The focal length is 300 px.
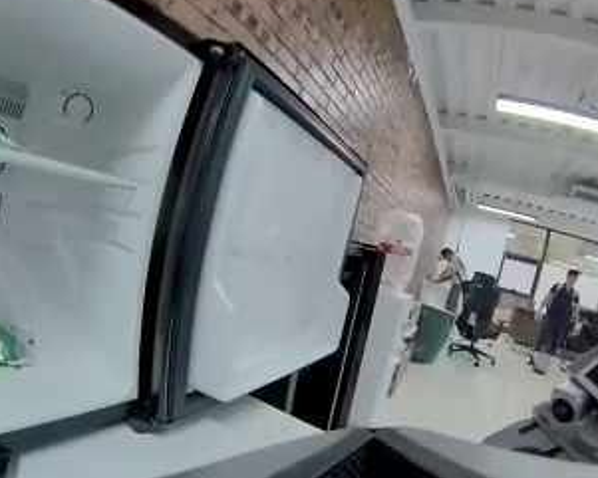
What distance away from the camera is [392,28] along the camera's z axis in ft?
5.049

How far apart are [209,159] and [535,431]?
386 mm

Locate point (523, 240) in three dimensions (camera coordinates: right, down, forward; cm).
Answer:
(298.4, -4.8, 332.9)

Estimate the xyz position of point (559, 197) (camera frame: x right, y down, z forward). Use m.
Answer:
(3.396, -0.674, 3.078)

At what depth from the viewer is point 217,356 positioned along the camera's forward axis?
0.347m

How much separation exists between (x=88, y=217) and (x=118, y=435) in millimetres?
308

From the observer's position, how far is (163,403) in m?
0.323

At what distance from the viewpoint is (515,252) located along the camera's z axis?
10.977ft

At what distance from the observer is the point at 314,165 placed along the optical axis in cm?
50.0

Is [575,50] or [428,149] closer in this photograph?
[575,50]

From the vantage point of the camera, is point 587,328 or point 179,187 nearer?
point 179,187

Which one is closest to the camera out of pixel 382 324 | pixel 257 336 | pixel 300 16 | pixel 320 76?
pixel 257 336

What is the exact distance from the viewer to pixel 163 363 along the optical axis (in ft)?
1.057

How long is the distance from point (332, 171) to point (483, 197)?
3.827 meters

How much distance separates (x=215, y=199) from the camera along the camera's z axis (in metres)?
0.346

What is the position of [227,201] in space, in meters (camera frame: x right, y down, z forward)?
(-0.084, -0.045, 0.359)

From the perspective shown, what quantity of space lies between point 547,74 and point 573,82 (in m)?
0.232

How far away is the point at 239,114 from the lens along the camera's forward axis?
346 mm

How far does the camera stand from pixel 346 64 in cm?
126.5

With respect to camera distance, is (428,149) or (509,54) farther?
(428,149)

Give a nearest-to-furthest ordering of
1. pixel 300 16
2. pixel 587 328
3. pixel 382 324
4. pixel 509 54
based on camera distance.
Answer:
pixel 300 16, pixel 382 324, pixel 509 54, pixel 587 328

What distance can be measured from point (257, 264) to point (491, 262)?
3.934 meters

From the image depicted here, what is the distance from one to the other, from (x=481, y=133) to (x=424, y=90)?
1152 millimetres
